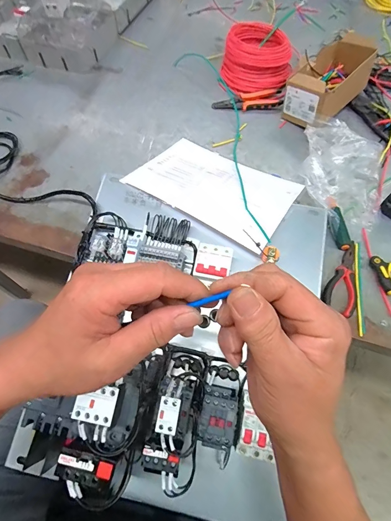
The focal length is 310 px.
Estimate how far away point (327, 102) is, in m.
0.686
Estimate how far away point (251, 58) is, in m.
0.778
